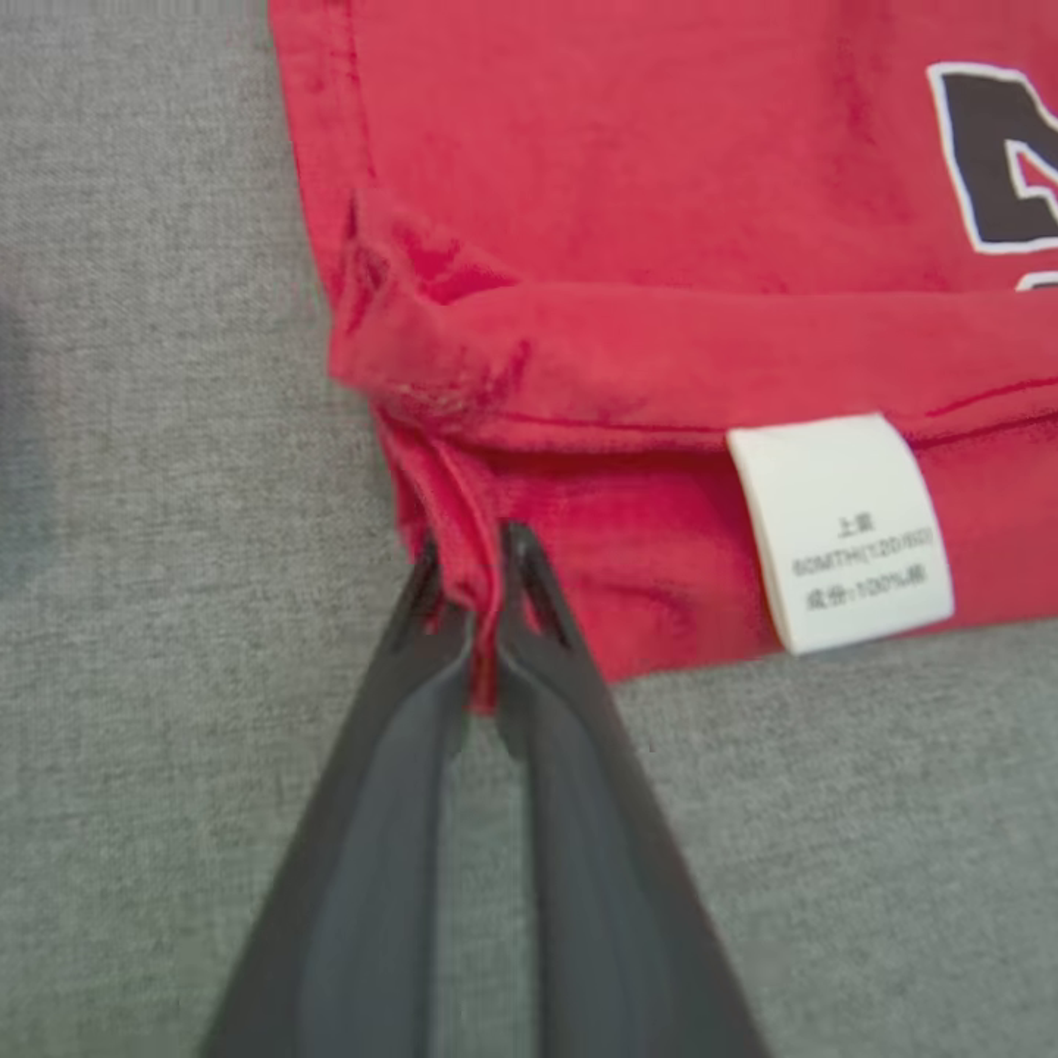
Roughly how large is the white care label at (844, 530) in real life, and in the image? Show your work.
Actual size: about 3.3 cm
Opposite edges: (816, 422), (873, 638)
Apparent size = sqrt((873 - 816)^2 + (638 - 422)^2) = 223 px
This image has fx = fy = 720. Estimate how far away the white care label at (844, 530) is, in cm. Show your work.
Distance = focal length * actual size / apparent size = 720 * 3.3 / 223 = 10.7 cm
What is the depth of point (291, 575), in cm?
11.1
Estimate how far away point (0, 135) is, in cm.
13.5
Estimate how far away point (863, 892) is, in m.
0.107
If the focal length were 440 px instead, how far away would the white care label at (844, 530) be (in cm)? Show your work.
Distance = focal length * actual size / apparent size = 440 * 3.3 / 223 = 6.5 cm
